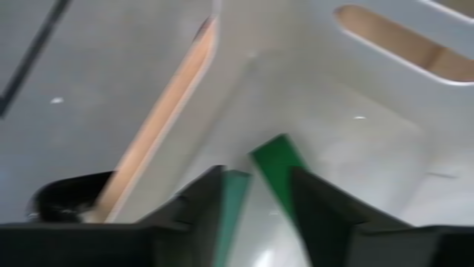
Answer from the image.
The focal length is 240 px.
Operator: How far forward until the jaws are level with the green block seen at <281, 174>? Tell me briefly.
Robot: Approximately 2.5 cm.
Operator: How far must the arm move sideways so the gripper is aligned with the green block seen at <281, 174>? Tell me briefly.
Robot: Looks like 1.5 cm right.
